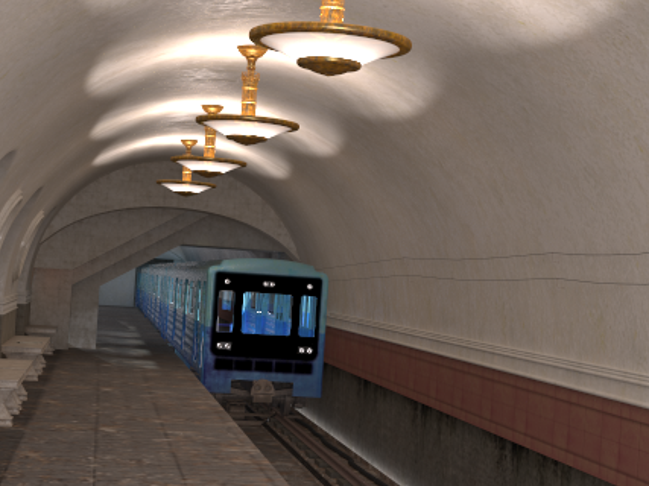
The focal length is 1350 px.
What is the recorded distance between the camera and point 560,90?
9.91m

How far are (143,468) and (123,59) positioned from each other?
373cm

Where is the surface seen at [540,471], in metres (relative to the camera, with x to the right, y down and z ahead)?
(2.08, 2.20, 12.89)

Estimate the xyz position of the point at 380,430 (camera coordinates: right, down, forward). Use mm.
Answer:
(847, 2823, 20192)

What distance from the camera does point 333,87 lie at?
14.4 m

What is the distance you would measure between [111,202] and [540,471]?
1585 cm

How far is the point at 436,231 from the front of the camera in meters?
15.9

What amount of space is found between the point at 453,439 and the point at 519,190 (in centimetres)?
469

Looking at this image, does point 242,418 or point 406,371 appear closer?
point 406,371

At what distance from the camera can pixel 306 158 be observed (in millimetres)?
19990

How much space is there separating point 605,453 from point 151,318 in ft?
125

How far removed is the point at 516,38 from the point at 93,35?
3.22 metres

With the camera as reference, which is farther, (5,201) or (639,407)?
(5,201)

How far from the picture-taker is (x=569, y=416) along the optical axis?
1192cm

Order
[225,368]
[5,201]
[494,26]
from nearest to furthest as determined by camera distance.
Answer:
[494,26] → [5,201] → [225,368]

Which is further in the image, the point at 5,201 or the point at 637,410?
the point at 5,201

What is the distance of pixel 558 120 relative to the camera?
10.4m

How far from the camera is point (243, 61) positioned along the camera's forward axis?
14061 mm

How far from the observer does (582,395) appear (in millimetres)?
11618

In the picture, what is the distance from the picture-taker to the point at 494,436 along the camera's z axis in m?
14.4

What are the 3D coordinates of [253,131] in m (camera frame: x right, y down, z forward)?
(-0.68, -1.06, 12.87)

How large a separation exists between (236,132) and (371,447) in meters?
9.04

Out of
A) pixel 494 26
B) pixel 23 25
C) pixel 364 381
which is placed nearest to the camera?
pixel 23 25
